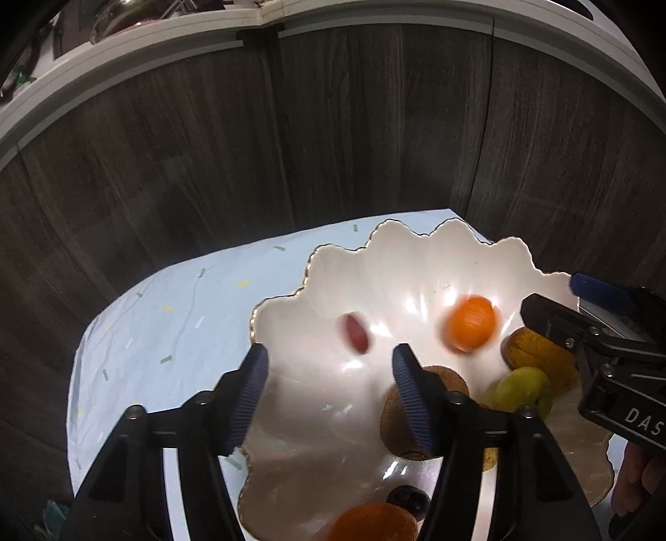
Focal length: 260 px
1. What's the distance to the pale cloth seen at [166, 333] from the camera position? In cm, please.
It's roughly 22.5 cm from the lens.
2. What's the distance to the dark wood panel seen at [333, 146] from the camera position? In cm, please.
It's roughly 41.0 cm from the lens.
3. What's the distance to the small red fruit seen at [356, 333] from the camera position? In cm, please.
It's roughly 20.2 cm from the lens.
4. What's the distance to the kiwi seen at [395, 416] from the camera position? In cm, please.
It's roughly 12.8 cm from the lens.
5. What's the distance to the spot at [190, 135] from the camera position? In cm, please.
It's roughly 31.7 cm from the lens.
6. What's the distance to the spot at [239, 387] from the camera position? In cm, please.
It's roughly 8.3 cm from the lens.
